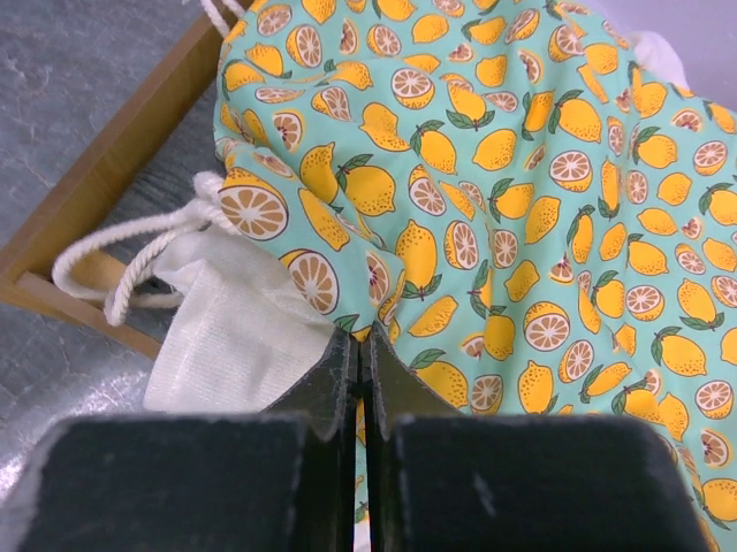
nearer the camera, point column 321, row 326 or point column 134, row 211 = point column 321, row 326
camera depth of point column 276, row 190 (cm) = 13.6
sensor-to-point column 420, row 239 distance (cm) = 17.2
